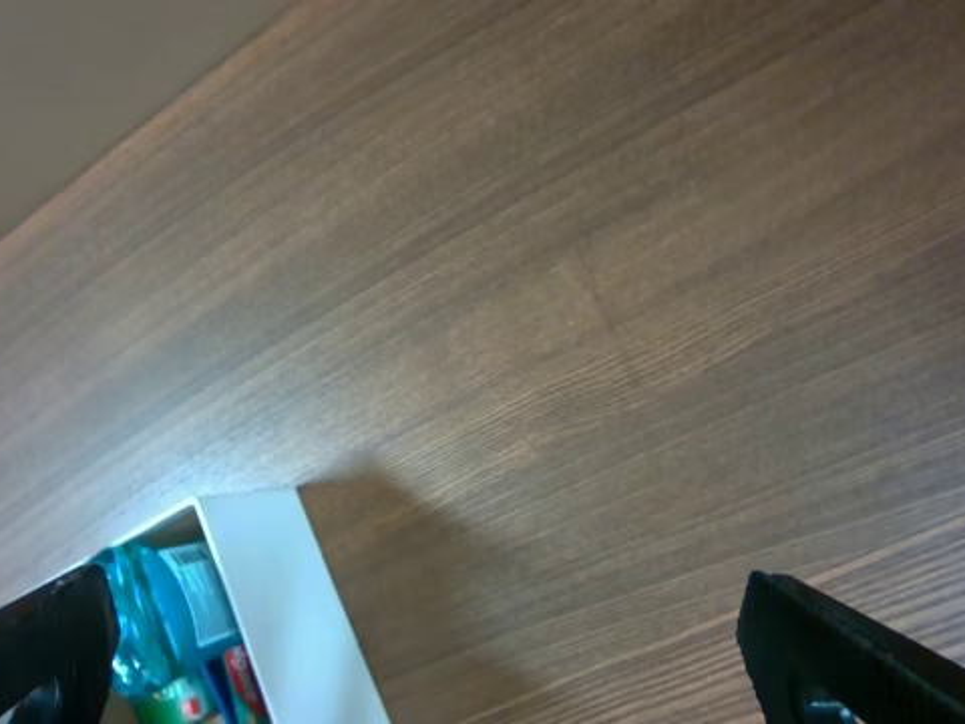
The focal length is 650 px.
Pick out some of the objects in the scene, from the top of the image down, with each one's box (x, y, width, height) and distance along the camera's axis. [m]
1. white box: [115, 491, 273, 233], 0.362 m
2. teal plastic bottle: [94, 543, 147, 157], 0.340 m

